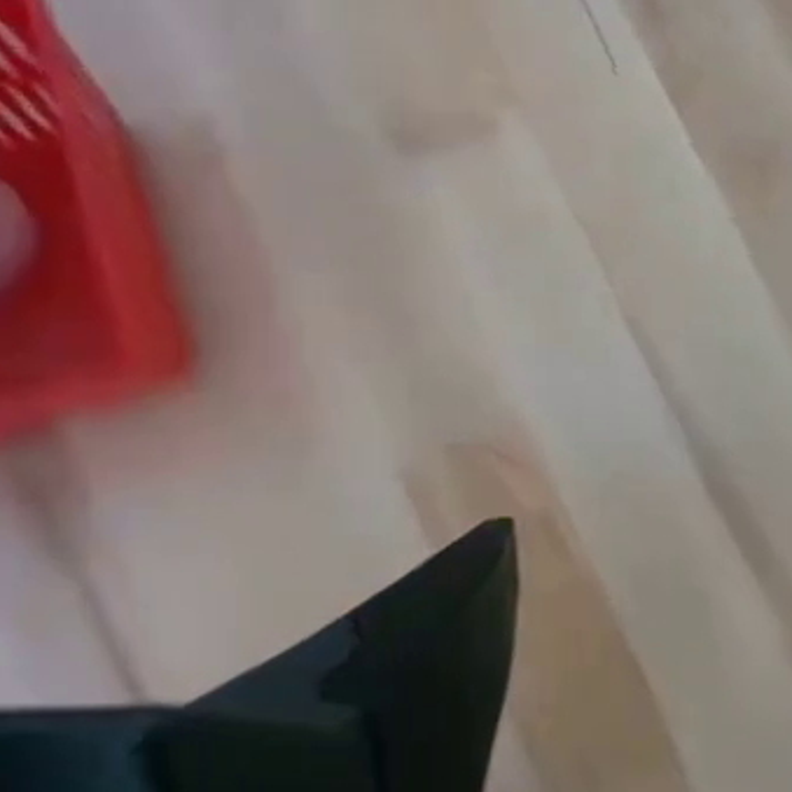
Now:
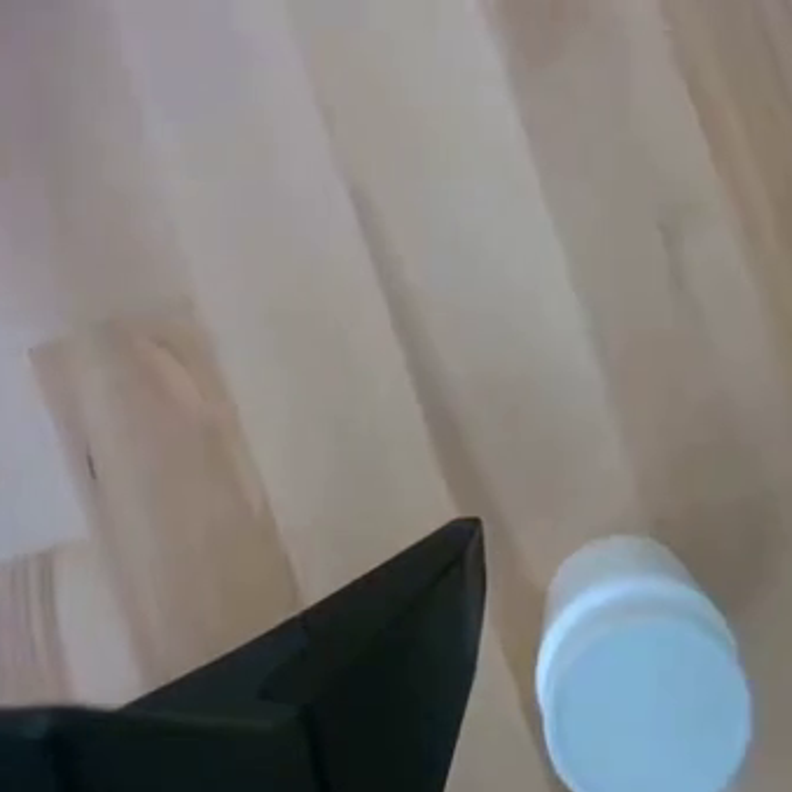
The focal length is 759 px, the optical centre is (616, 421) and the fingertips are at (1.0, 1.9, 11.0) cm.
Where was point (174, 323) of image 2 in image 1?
[507, 439]
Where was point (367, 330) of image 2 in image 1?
[654, 425]
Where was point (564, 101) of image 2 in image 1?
[779, 230]
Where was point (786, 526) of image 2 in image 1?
out of view
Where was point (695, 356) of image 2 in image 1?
out of view
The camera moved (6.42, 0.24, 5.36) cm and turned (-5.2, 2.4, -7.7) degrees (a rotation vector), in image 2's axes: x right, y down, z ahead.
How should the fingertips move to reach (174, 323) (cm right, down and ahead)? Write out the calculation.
In image 1: (507, 439)
Lens distortion: small
Without the rotation = (507, 439) rotated by (5.2, -2.4, 7.7) degrees = (477, 353)
Disparity in x = 477 − 174 = 303 px
Pixels from centre = 477 − 616 = -139 px
Depth = (focal length × move right − pixels from centre × move ahead) ÷ disparity = (759 × 6.42 − (-139) × 5.36) ÷ 303 = (4872.78 − (-745.04)) ÷ 303 = 5617.82 ÷ 303 = 18.5 cm
Right of the camera = (x − centre x) × depth ÷ focal length = (174 − 616) × 18.5 ÷ 759 = -10.8 cm
Down from the camera = (y − centre y) × depth ÷ focal length = (323 − 421) × 18.5 ÷ 759 = -2.4 cm
Offset = (right, down, depth) − fingertips = (-10.8, -2.4, 18.5) − (1.0, 1.9, 11.0) = (-11.8, -4.3, 7.5) cm
Would closing now pinch that exact spot? no
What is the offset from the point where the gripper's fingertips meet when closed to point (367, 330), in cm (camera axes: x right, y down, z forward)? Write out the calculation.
In image 1: (654, 425)
Lens distortion: small
Without the rotation = (654, 425) rotated by (5.2, -2.4, 7.7) degrees = (626, 359)
Disparity in x = 626 − 367 = 259 px
Pixels from centre = 626 − 616 = 10 px
Depth = (focal length × move right − pixels from centre × move ahead) ÷ disparity = (759 × 6.42 − 10 × 5.36) ÷ 259 = (4872.78 − 53.6) ÷ 259 = 4819.18 ÷ 259 = 18.6 cm
Right of the camera = (x − centre x) × depth ÷ focal length = (367 − 616) × 18.6 ÷ 759 = -6.1 cm
Down from the camera = (y − centre y) × depth ÷ focal length = (330 − 421) × 18.6 ÷ 759 = -2.2 cm
Offset = (right, down, depth) − fingertips = (-6.1, -2.2, 18.6) − (1.0, 1.9, 11.0) = (-7.1, -4.1, 7.6) cm
Would closing now pinch that exact spot? no
